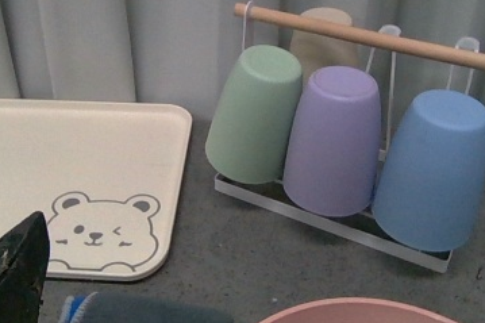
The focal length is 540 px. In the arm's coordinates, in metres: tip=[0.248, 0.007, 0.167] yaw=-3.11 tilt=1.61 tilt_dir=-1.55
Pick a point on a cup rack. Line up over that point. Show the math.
Cup rack: at (358, 227)
Where the gripper would land: below the image
Offset right in the image: about 0.113 m
Offset up in the image: about 0.296 m
Image right, in the arm's axes = (cos(yaw), sin(yaw)) = (cos(-3.11), sin(-3.11)) = (-1.000, -0.032)
Image up, in the arm's axes = (-sin(yaw), cos(yaw)) = (0.032, -1.000)
Move = offset right * image right + offset up * image up = 0.113 * (-1.000, -0.032) + 0.296 * (0.032, -1.000) = (-0.104, -0.300) m
New position = tip + move = (0.248, 0.007) + (-0.104, -0.300) = (0.144, -0.293) m
Length of the move = sqrt((-0.104)^2 + (-0.300)^2) = 0.318 m
Lined up to begin with (within 0.02 m)? 0.318 >= 0.02, so no
